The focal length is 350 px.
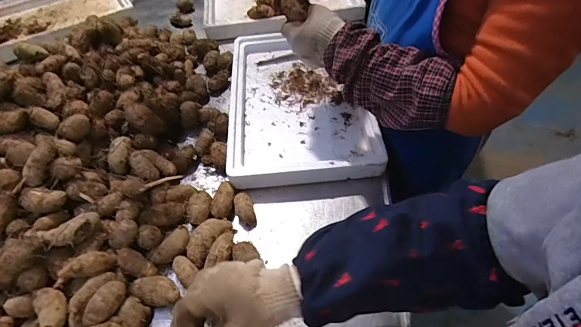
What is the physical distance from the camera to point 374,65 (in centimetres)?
53.6

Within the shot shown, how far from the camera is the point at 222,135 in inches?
29.39

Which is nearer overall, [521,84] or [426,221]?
[426,221]

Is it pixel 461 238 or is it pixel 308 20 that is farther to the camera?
pixel 308 20

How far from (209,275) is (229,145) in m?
0.317

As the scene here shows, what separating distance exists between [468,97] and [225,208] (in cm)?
41.5

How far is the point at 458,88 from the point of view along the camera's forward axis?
0.479m

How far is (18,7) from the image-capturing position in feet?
3.474

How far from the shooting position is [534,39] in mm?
411

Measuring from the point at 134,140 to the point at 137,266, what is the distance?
0.239 m

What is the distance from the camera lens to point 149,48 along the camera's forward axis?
0.787 metres

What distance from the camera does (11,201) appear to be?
536 mm

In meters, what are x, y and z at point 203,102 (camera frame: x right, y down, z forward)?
(-0.200, -0.142, 0.812)

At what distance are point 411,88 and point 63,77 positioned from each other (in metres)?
0.624

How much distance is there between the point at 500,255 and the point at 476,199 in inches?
2.19

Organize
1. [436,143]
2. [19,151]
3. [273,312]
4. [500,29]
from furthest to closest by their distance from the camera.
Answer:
[436,143], [19,151], [500,29], [273,312]

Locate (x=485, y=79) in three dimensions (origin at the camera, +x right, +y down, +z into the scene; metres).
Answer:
(0.253, -0.108, 0.456)

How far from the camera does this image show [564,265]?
0.755ft

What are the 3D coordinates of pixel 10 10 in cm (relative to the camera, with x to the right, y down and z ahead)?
(-83.7, -45.8, 105.2)

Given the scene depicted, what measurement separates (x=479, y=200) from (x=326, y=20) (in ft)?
1.184

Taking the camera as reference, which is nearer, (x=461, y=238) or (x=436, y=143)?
(x=461, y=238)

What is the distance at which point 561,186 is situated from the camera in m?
0.263

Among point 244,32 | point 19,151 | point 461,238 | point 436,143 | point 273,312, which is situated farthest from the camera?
point 244,32
